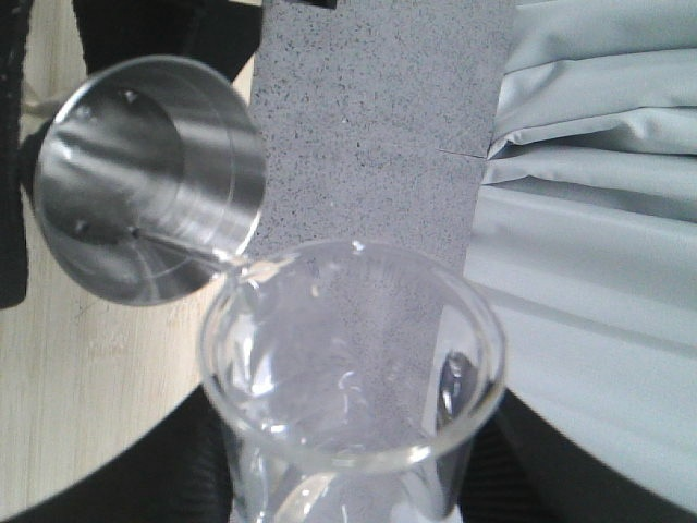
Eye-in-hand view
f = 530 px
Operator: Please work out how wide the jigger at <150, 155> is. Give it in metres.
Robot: 0.041 metres
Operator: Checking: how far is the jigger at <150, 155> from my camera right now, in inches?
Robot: 4.4 inches
